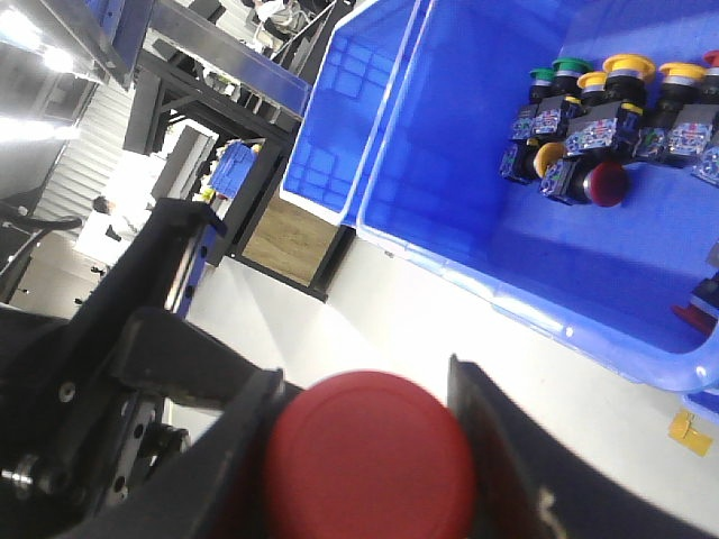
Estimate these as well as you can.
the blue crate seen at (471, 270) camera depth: 36.8 cm
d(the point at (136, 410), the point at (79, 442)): 1.9 cm
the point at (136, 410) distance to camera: 16.8 cm
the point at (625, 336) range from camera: 24.1 cm
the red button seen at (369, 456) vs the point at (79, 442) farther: the point at (79, 442)
